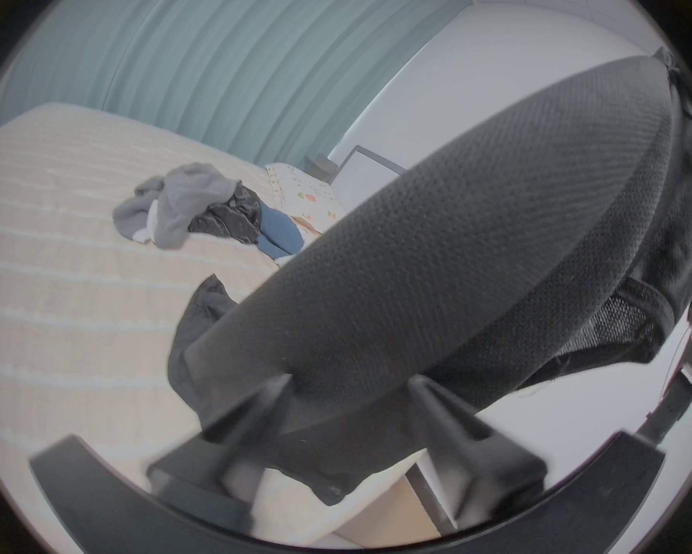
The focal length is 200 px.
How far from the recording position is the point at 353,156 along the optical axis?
1.201 metres

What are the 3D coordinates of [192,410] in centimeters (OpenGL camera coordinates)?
(-17.7, -15.3, -16.4)

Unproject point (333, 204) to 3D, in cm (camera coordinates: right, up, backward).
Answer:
(-5.6, 32.8, -87.3)

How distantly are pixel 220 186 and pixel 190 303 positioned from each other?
27.1 cm

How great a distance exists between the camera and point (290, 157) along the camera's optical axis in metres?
1.423

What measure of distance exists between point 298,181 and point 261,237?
1.759 ft

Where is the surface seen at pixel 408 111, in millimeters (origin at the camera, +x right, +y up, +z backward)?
(385, 1022, -972)

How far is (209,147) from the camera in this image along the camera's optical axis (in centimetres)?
81.3

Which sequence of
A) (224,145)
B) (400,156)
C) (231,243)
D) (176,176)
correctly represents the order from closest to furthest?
(176,176)
(231,243)
(400,156)
(224,145)

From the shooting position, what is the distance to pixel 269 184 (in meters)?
0.887

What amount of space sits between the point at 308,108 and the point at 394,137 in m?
0.700

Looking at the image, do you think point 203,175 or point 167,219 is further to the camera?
point 203,175

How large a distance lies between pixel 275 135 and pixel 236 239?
124.1cm

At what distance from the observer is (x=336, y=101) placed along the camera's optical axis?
1.195 metres

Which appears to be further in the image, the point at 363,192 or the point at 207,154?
the point at 363,192

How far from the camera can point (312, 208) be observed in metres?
0.755

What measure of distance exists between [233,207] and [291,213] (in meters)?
0.283

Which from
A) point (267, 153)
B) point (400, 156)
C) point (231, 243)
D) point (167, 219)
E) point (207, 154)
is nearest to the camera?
point (167, 219)

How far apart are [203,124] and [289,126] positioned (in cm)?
60.8

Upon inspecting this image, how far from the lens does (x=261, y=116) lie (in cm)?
105.8

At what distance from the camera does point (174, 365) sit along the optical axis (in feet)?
0.598

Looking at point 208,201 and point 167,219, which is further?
point 208,201

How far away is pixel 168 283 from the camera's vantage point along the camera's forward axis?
0.822 feet
